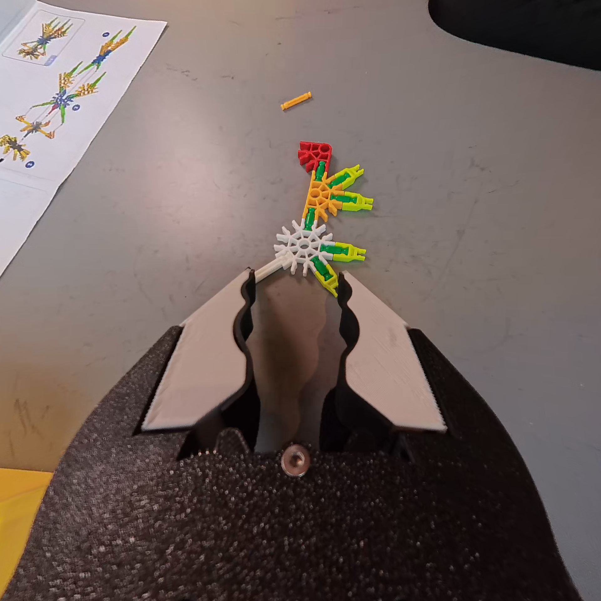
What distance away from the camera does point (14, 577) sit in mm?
64

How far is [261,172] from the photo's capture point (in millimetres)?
183

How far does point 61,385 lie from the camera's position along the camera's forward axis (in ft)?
0.484

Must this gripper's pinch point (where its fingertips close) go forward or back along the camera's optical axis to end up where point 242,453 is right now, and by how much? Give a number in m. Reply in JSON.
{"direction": "back", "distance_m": 0.096}

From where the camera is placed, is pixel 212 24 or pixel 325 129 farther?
pixel 212 24

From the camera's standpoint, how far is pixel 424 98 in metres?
0.193

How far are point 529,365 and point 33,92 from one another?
1.389ft

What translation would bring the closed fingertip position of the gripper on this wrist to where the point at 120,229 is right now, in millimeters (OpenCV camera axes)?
(-125, -35, 23)

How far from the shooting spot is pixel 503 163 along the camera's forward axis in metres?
0.173

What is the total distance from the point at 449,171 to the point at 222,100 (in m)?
0.184

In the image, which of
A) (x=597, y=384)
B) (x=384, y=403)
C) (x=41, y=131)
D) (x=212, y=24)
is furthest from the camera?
(x=212, y=24)

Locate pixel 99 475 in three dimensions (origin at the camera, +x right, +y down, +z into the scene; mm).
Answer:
(-42, 37, 53)

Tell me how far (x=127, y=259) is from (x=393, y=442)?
186 mm

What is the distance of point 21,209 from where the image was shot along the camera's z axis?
0.184 m

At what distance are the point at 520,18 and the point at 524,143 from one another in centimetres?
10.1

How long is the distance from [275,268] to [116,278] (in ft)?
0.347

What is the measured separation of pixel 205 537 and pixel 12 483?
0.145m

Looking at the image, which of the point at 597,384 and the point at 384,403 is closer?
the point at 384,403

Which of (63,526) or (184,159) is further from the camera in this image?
(184,159)

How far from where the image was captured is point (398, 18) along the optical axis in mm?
219

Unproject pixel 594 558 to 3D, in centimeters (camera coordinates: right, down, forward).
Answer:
(13.1, 11.4, 11.2)

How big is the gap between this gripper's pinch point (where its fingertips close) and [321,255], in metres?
0.018

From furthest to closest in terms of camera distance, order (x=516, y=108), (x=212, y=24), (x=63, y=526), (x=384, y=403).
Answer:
1. (x=212, y=24)
2. (x=516, y=108)
3. (x=384, y=403)
4. (x=63, y=526)

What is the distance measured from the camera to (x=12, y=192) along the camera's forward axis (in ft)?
0.620

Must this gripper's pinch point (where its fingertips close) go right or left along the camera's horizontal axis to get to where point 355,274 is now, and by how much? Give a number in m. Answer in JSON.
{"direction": "right", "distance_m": 0.034}

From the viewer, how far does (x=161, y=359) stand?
0.080 meters

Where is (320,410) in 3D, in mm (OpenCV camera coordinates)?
(11, 60, 136)
